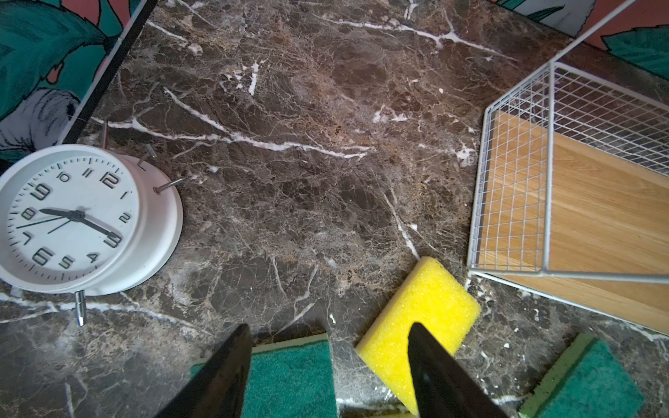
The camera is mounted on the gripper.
1. Suppose the yellow sponge seen at column 430, row 301 is dragged straight away from the white alarm clock seen at column 91, row 218. Which way does it move in the camera's view, right or left? Answer in JSON.
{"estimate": "right"}
2. A mislabeled point sits on the yellow sponge seen at column 430, row 301 although it was supposed to mark the green sponge seen at column 586, row 386. Is the mistake an offset to the right or left? Answer in JSON.
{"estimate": "left"}
3. If the photo is revealed on screen with a downward wipe, which of the green sponge seen at column 586, row 386 or the white alarm clock seen at column 91, row 218 shows up first? Answer in JSON.
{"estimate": "the white alarm clock"}
4. For an arm entering from the left edge of the camera's view, which of the green sponge seen at column 586, row 386 or the white alarm clock seen at column 91, row 218 is first in line? Answer in JSON.
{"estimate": "the white alarm clock"}
5. If pixels are streamed from the bottom row upward, does the white alarm clock seen at column 91, row 218 arrive before the green sponge seen at column 586, row 386? Answer in JSON.
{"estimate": "no"}
